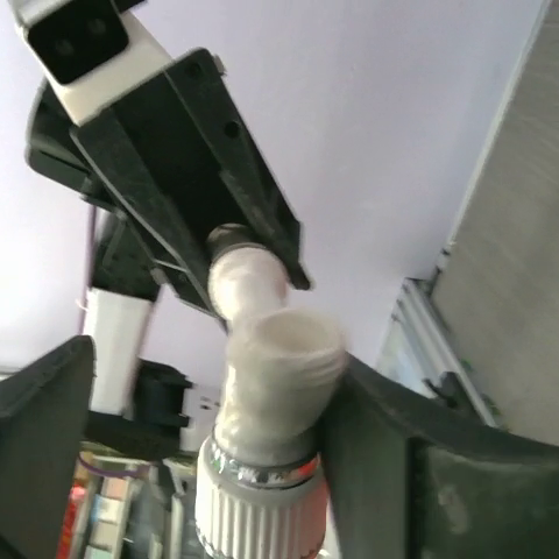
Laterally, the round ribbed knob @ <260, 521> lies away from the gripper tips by 1.5 centimeters to the right.
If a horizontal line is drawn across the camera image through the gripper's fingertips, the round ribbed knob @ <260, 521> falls below it.
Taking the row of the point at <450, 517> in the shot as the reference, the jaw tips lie above it.
